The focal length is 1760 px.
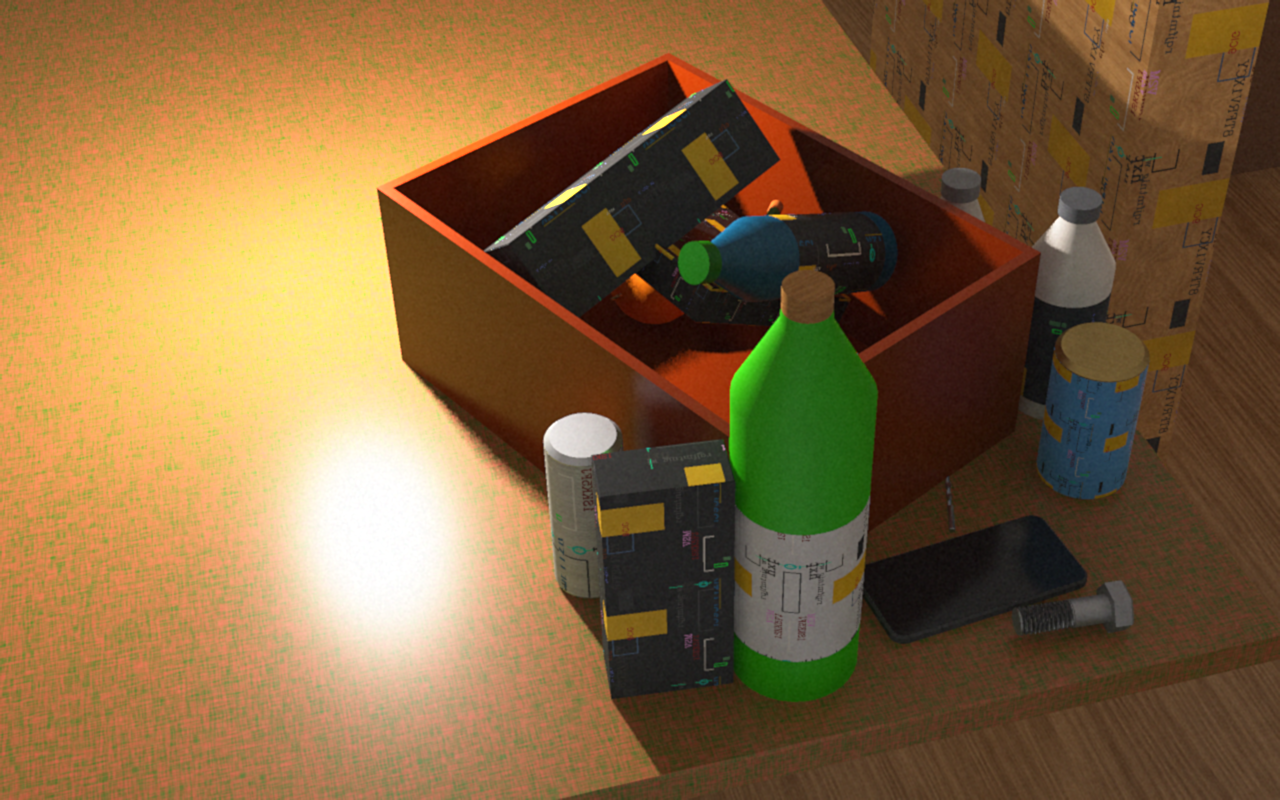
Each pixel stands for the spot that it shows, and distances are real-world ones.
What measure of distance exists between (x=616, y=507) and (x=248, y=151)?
2.647ft

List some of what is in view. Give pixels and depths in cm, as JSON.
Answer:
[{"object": "phone", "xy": [970, 578], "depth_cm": 124.2}, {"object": "box", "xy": [666, 566], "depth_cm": 110.4}]

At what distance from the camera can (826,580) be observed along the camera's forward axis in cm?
110.1

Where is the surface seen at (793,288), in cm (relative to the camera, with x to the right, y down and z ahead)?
(8.7, -6.3, 100.3)

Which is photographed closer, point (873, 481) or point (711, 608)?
point (711, 608)

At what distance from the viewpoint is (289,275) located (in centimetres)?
155.6

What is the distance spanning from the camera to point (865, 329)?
1.445 meters

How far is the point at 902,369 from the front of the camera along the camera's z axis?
1.211 metres

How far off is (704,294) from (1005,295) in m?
0.215

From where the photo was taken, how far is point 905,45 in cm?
288.7

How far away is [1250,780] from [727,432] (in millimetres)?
1379

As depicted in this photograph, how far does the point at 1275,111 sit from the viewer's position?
10.434 ft

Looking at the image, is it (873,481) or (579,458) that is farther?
(873,481)

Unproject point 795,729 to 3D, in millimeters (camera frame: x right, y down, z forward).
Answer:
(102, 216, 1154)

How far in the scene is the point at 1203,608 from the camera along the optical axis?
1225mm

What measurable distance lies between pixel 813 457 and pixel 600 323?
485 mm

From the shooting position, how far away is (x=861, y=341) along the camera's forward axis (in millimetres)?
1457

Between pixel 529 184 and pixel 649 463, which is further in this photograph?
pixel 529 184
